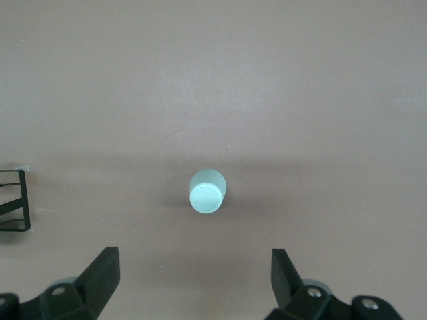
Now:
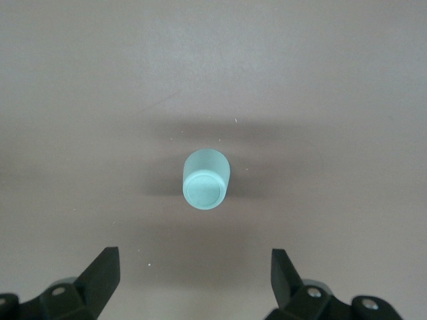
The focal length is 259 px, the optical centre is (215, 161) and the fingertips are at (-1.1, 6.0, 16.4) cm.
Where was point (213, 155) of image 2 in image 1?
[213, 172]
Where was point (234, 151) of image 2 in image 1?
[229, 171]
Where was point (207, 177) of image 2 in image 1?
[208, 187]
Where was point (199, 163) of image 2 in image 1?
[202, 178]
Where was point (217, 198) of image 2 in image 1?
[215, 203]
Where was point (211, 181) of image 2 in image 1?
[211, 191]
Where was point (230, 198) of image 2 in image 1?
[229, 209]
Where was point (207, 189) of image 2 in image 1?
[208, 197]
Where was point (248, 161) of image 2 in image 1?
[241, 179]
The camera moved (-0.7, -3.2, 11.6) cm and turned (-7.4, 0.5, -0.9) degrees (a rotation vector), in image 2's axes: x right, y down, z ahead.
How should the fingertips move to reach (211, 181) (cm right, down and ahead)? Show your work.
Same point in image 1: (211, 191)
Lens distortion: small
With the camera's turn undone = (211, 191) rotated by (7.4, -0.5, 0.9) degrees = (209, 157)
Parallax in y = 157 - 181 = -24 px
Pixels from centre = 157 - 161 = -4 px
Depth = (focal length * move down - pixels from centre * move ahead) / parallax = (259 * (-3.2) - (-4) * 11.6) / (-24) = (-828.8 - (-46.4)) / (-24) = -782.4 / (-24) = 32.6 cm
Right of the camera = (x - centre x) * depth / focal length = (211 - 215) * 32.6 / 259 = -0.5 cm
Down from the camera = (y - centre y) * depth / focal length = (181 - 161) * 32.6 / 259 = 2.5 cm
Offset = (right, down, depth) - fingertips = (-0.5, 2.5, 32.6) - (-1.1, 6.0, 16.4) = (0.6, -3.5, 16.2) cm
If I closed now, would that point be between the fingertips? no
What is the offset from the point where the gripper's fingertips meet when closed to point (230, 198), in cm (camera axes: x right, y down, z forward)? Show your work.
Same point in image 1: (229, 209)
Lens distortion: small
With the camera's turn undone = (229, 209) rotated by (7.4, -0.5, 0.9) degrees = (226, 175)
Parallax in y = 175 - 198 = -23 px
Pixels from centre = 175 - 161 = 14 px
Depth = (focal length * move down - pixels from centre * move ahead) / parallax = (259 * (-3.2) - 14 * 11.6) / (-23) = (-828.8 - 162.4) / (-23) = -991.2 / (-23) = 43.1 cm
Right of the camera = (x - centre x) * depth / focal length = (230 - 215) * 43.1 / 259 = 2.5 cm
Down from the camera = (y - centre y) * depth / focal length = (198 - 161) * 43.1 / 259 = 6.2 cm
Offset = (right, down, depth) - fingertips = (2.5, 6.2, 43.1) - (-1.1, 6.0, 16.4) = (3.6, 0.2, 26.7) cm
If I closed now, would that point be between the fingertips? no
